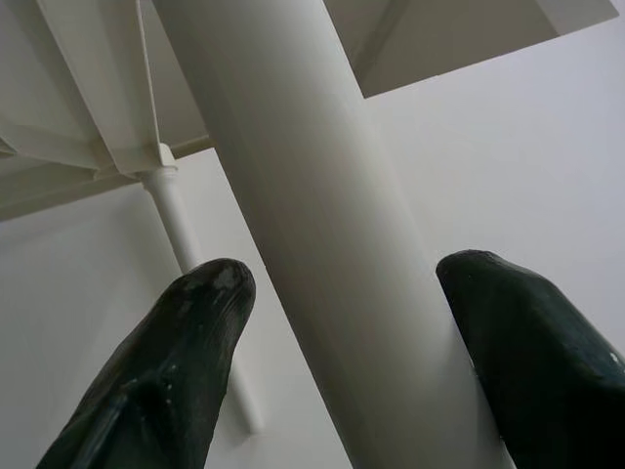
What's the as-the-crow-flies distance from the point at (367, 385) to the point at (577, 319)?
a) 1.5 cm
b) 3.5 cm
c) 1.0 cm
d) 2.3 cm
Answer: b
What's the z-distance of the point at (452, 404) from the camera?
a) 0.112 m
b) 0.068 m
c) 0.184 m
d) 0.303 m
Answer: b
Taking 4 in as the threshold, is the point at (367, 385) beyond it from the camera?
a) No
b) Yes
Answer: a
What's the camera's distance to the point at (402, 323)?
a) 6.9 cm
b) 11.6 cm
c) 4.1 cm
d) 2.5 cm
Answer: a
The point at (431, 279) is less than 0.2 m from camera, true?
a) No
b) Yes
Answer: b
